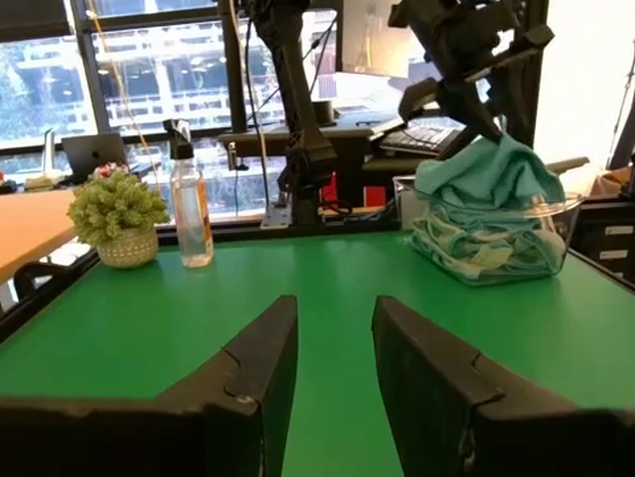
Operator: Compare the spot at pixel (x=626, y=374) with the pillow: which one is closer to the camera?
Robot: I can't see the pillow here.
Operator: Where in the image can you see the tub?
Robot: (x=557, y=227)
